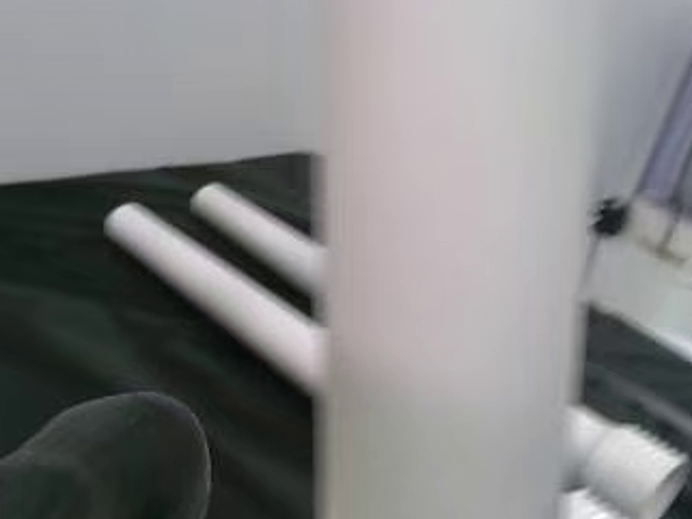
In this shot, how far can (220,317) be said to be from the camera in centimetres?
55.8

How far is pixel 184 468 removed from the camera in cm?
9.1

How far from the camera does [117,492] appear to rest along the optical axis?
76mm

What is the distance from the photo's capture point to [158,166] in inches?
31.97

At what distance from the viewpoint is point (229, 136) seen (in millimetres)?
859

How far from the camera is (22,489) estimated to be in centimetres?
7.1

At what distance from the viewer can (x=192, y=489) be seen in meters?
0.09

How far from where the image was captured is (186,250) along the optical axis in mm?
597
